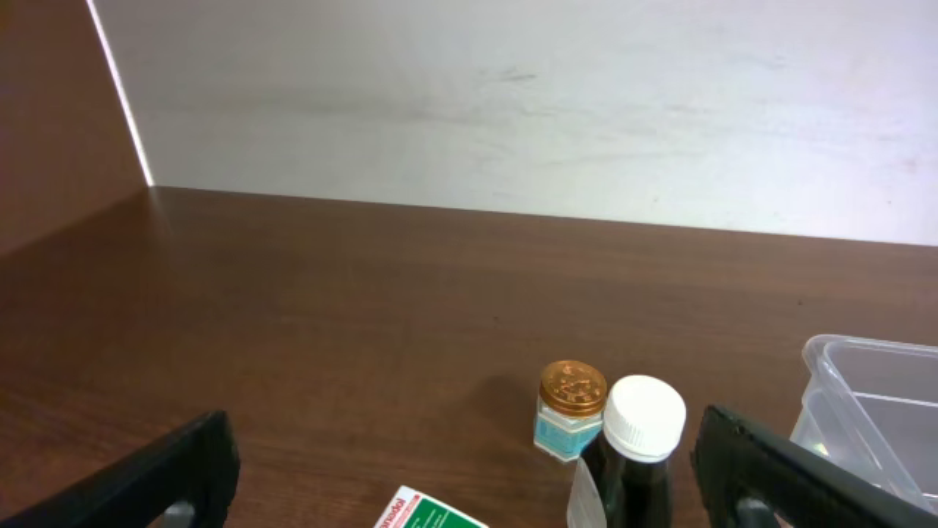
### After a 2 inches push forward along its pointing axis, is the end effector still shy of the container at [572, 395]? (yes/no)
yes

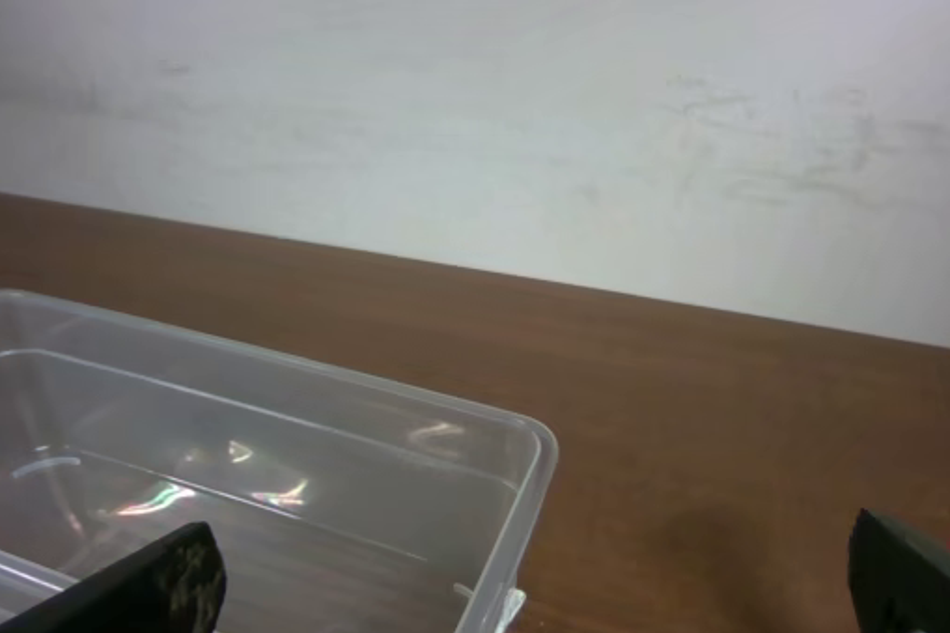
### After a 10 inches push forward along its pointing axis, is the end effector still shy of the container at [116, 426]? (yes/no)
no

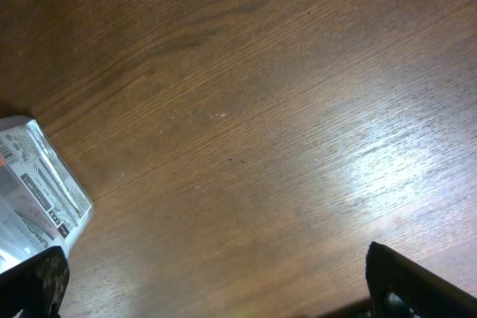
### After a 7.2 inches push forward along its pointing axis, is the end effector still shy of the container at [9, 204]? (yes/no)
no

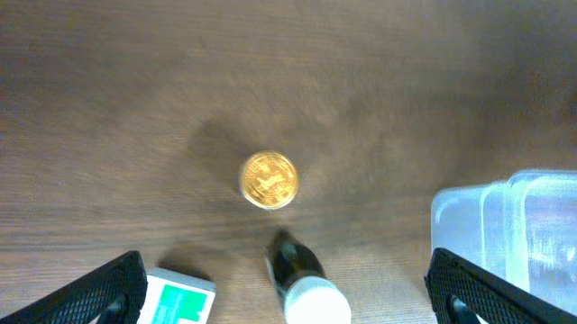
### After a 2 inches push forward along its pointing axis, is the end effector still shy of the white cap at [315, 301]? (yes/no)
no

